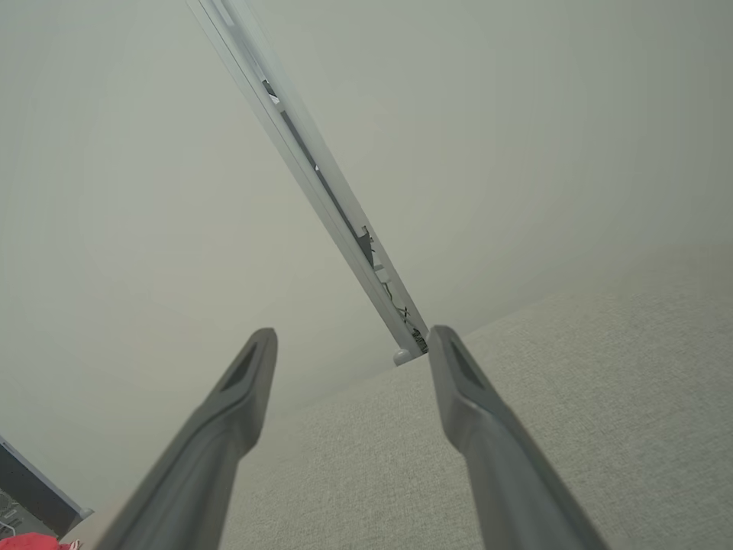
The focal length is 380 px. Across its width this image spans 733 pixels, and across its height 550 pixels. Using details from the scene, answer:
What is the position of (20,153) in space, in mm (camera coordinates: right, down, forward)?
(-622, -221, 648)

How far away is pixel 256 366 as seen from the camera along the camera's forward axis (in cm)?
8.7

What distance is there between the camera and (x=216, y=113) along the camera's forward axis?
0.64 meters

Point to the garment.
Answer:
[20, 542]

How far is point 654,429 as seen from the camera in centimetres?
23.6

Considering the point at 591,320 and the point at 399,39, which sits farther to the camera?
the point at 399,39

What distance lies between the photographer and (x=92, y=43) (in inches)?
23.78

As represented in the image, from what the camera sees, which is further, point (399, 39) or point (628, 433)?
point (399, 39)

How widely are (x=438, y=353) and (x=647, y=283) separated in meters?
0.39

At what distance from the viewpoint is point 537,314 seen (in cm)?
43.3

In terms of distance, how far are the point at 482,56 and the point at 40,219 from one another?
32.80 inches

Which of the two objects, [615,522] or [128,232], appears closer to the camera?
[615,522]

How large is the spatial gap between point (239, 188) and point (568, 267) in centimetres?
62.2

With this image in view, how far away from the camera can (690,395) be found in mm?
245

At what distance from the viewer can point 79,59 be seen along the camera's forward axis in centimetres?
61.1

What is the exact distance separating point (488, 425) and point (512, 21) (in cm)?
69.6

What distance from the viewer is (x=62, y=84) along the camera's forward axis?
0.62 meters

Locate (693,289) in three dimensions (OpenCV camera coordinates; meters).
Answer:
(0.292, 0.013, 0.341)
